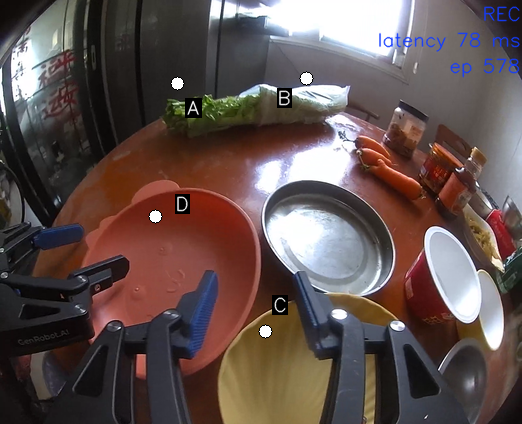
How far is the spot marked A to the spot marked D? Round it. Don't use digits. thirty-four inches
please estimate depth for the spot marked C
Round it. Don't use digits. four inches
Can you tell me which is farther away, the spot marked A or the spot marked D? the spot marked A
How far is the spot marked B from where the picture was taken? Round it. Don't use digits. forty inches
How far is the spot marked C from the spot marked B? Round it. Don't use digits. fifty-five inches
